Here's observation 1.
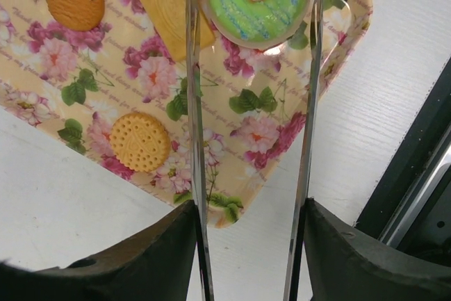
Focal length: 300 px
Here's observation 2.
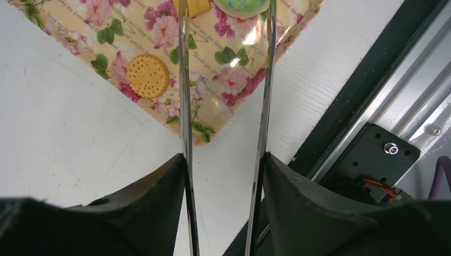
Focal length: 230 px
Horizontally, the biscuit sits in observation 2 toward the left.
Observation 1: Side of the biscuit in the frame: left.
